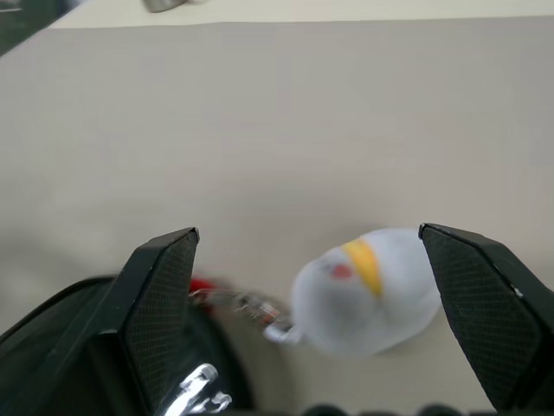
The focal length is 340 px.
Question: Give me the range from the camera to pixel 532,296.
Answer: around 6 cm

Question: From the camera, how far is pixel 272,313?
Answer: around 18 cm

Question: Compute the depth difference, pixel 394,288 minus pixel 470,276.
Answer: around 6 cm

